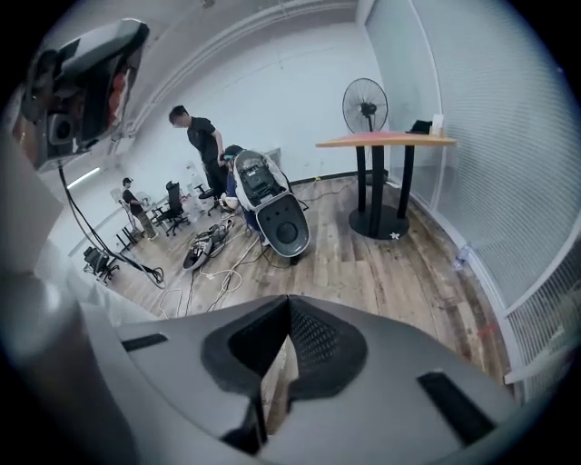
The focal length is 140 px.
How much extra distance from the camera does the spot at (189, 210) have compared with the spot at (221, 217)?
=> It's 0.35 meters farther away.
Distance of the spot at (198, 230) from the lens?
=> The depth is 2.08 meters.
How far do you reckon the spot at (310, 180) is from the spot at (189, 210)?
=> roughly 2.62 meters
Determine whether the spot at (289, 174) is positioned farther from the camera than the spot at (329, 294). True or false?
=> true
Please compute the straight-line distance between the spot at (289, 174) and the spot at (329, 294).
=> Somewhere around 2.14 meters.
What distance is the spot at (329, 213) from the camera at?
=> Approximately 1.43 meters.
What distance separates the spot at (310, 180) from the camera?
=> It's 2.37 meters away.
